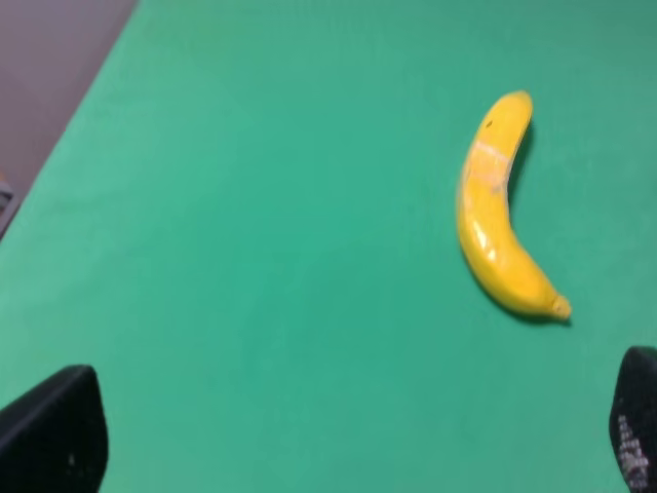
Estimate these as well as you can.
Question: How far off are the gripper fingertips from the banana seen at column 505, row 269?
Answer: Estimated at 27.9 cm.

